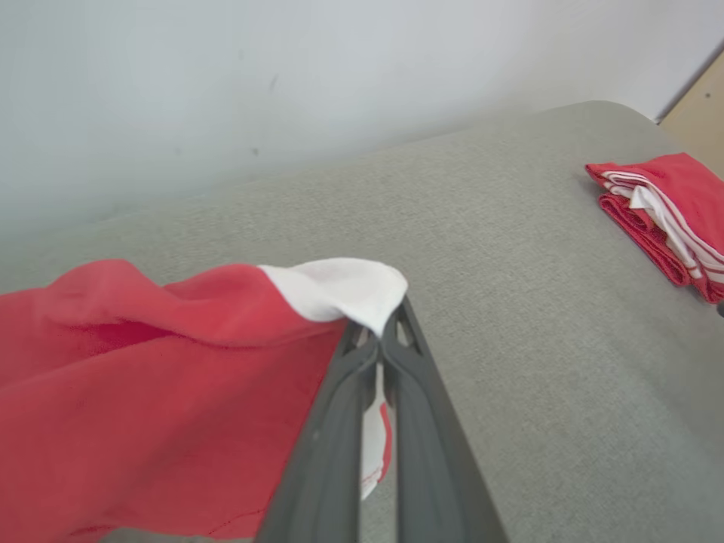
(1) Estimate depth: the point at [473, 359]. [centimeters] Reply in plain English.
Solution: From the lens, the point at [473, 359] is about 25.4 cm away.
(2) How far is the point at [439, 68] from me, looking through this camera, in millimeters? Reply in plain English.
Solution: Along the camera's viewing axis, the point at [439, 68] is 502 mm out.
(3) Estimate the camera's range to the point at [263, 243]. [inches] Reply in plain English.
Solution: The point at [263, 243] appears at a camera distance of 11.3 in.
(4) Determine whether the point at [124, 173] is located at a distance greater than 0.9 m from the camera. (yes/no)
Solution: No.
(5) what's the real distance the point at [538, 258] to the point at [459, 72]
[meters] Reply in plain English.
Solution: Straight-line distance, the point at [538, 258] to the point at [459, 72]: 0.354 m.
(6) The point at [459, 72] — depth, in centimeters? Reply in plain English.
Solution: The point at [459, 72] is at a depth of 52.9 cm.
